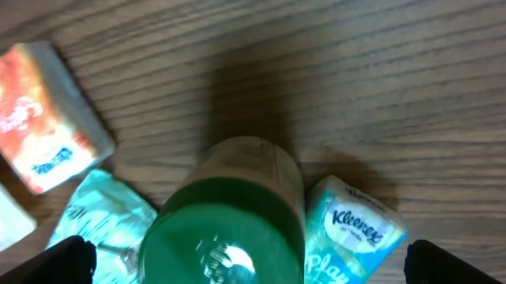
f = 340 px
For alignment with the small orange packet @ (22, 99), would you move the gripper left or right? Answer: left
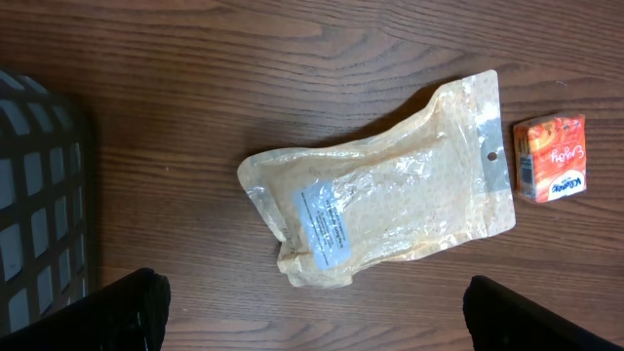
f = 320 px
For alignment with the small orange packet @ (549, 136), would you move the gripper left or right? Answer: right
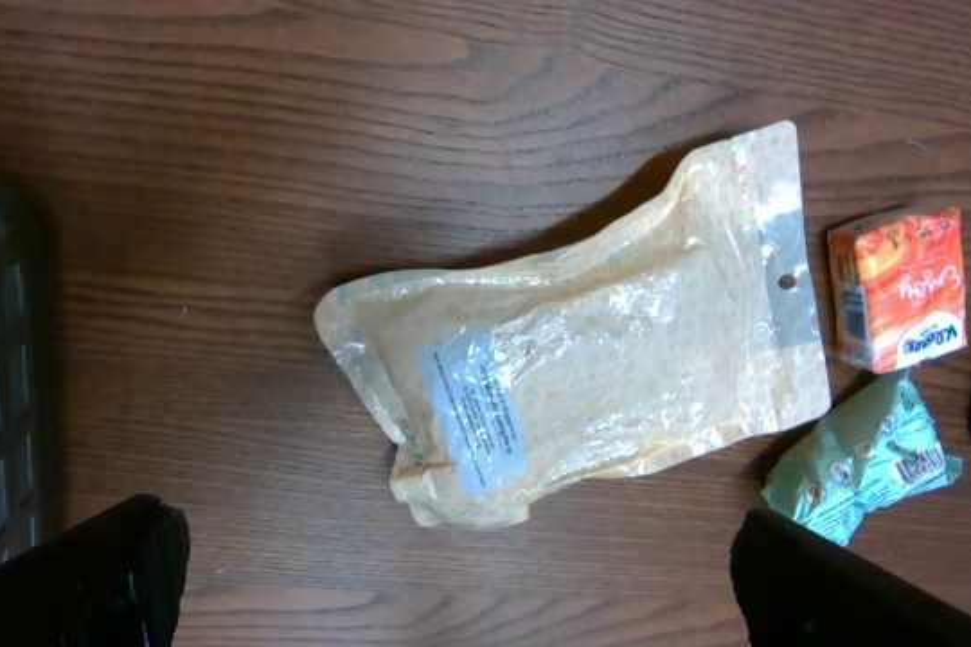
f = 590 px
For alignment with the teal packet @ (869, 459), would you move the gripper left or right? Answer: right
